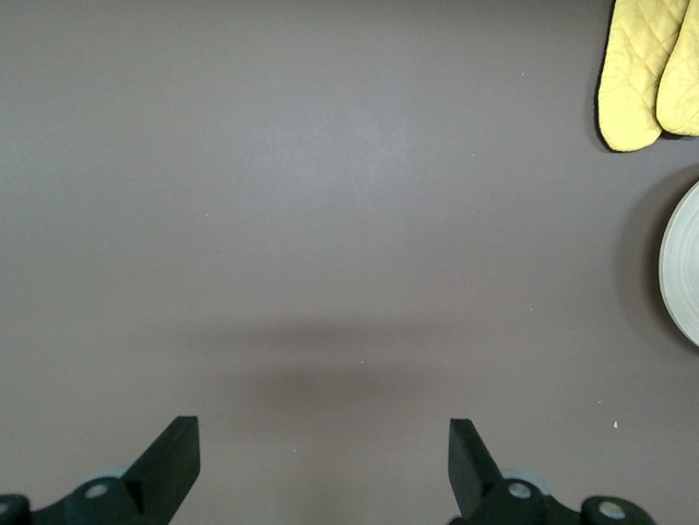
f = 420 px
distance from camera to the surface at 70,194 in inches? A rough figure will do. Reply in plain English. 22 in from the camera.
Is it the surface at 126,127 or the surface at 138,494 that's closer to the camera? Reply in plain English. The surface at 138,494 is closer to the camera.
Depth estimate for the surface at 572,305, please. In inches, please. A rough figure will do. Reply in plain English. Approximately 24 in.
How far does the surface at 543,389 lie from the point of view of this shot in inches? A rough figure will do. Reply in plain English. 24 in from the camera.
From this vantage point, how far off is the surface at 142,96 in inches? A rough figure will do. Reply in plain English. Estimated at 22 in.
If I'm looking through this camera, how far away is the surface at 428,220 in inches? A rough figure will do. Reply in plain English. Roughly 23 in from the viewpoint.
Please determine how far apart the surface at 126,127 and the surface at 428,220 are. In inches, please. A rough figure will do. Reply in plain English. 17 in
